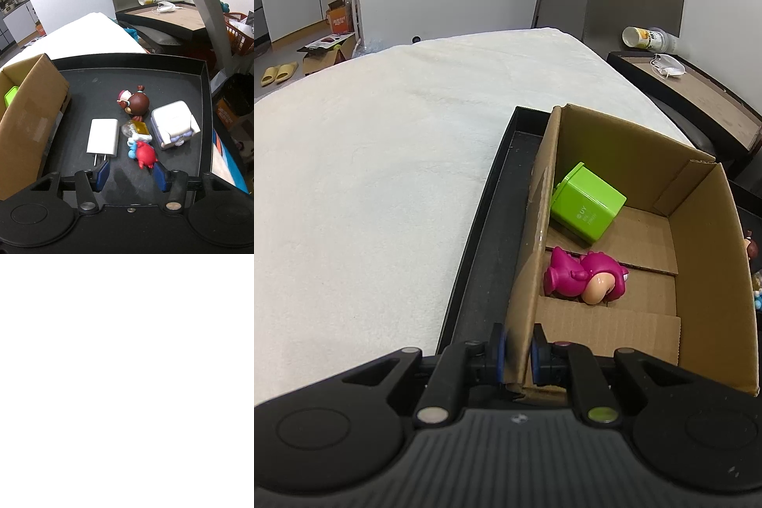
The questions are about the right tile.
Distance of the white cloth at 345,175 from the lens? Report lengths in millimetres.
Roughly 261 mm.

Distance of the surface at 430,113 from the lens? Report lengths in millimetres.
Roughly 315 mm.

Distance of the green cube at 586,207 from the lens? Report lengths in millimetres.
Roughly 208 mm.

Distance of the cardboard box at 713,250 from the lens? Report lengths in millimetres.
Roughly 186 mm.

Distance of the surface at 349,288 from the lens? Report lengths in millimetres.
Roughly 209 mm.

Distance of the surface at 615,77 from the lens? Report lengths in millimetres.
Roughly 411 mm.

